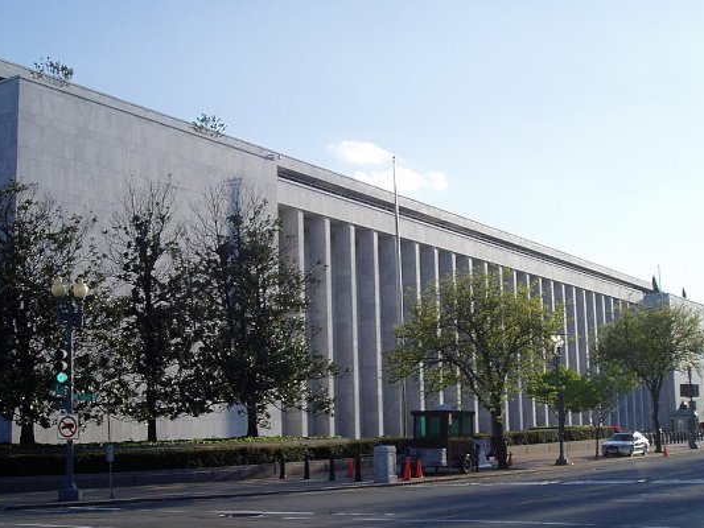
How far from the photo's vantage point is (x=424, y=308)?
156 feet

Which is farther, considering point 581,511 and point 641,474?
point 641,474

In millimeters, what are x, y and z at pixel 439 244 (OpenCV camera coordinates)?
(6914, -1521, 75718)

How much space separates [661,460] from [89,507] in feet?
113

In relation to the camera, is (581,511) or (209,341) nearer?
(581,511)

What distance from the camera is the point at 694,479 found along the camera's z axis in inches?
1221

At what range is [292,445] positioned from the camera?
1612 inches

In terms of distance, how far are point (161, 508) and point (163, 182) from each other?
27130 mm

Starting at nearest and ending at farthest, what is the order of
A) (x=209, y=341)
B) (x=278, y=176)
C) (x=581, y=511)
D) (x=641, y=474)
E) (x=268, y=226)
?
(x=581, y=511)
(x=641, y=474)
(x=209, y=341)
(x=268, y=226)
(x=278, y=176)

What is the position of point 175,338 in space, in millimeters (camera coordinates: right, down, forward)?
(-7876, 3321, 42005)

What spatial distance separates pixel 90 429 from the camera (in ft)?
144

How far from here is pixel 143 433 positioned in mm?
46829

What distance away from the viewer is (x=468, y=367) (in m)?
46.5

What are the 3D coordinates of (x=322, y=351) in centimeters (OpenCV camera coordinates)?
(-188, 566, 6116)

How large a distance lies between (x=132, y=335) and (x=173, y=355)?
2.12 meters

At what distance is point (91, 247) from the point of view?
1541 inches

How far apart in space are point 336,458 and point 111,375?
10995 millimetres

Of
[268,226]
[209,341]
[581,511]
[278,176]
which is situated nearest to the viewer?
[581,511]

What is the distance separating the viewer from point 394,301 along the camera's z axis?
230 feet

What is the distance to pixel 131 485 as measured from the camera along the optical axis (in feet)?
111

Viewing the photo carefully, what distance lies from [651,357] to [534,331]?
88.7 ft

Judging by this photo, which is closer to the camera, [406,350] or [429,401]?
[406,350]

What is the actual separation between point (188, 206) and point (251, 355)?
12609mm
